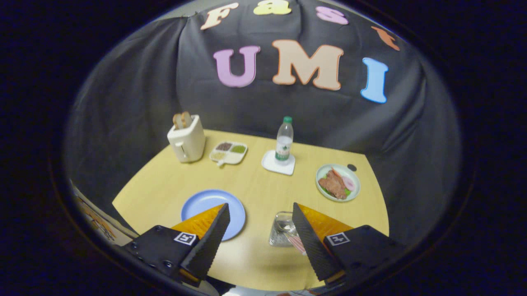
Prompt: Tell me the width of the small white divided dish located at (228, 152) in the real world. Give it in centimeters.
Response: 17.2 centimeters

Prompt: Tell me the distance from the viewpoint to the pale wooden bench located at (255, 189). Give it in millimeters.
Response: 459 millimeters

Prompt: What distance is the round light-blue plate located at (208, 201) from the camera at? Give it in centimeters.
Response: 39.1 centimeters

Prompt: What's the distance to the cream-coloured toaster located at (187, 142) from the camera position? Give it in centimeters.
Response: 48.0 centimeters

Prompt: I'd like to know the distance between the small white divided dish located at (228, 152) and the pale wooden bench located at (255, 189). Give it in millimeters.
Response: 242 millimeters

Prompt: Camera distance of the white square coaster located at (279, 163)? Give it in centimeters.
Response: 55.2 centimeters

